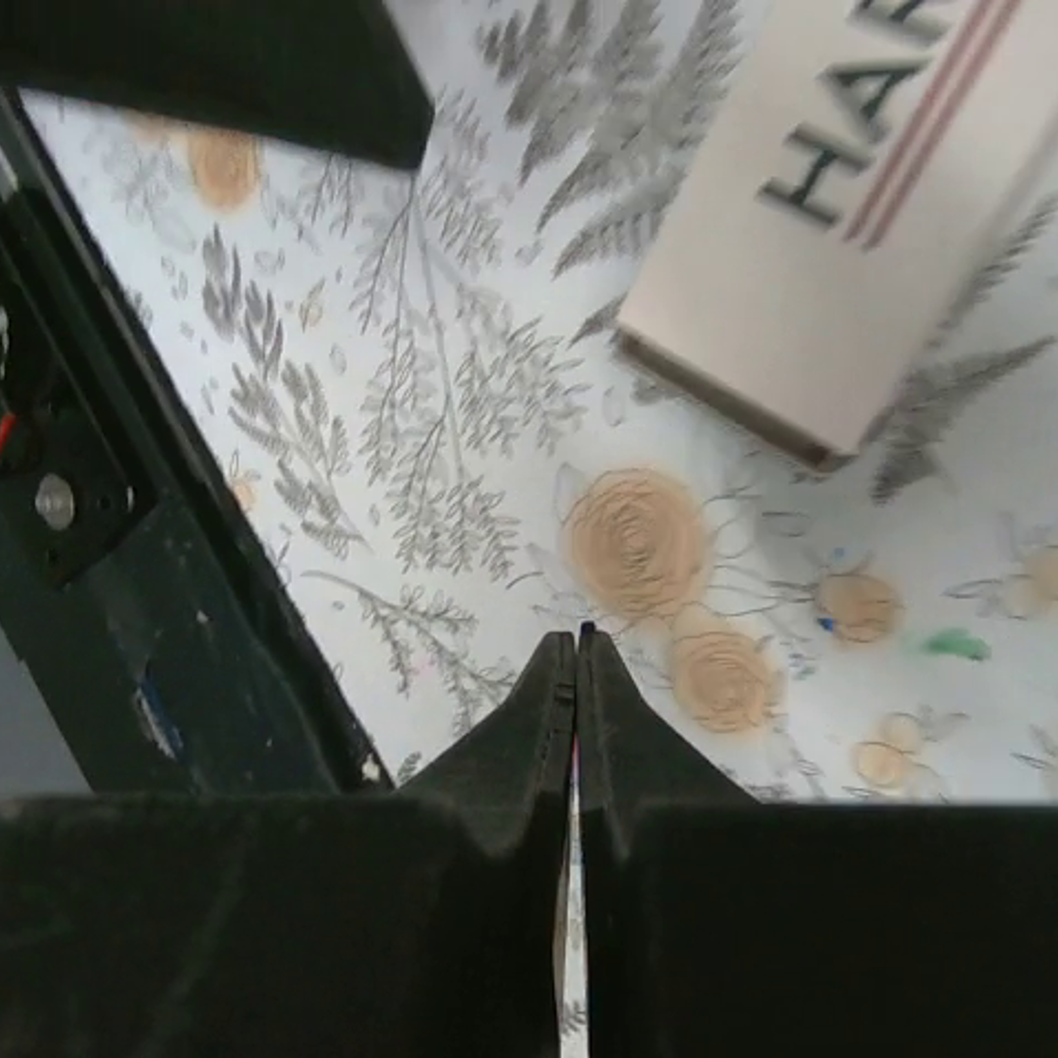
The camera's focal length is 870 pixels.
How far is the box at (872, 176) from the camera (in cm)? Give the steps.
Actual span ≈ 5.6 cm
Opposite edges: (732, 93), (991, 247)
Span in pixels = √((991 - 732)² + (247 - 93)²) = 301 px
Depth = focal length · actual span / span in pixels = 870 · 5.6 / 301 = 16.2 cm
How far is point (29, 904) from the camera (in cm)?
3.1
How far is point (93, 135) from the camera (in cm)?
28.6
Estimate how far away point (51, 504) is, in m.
0.32
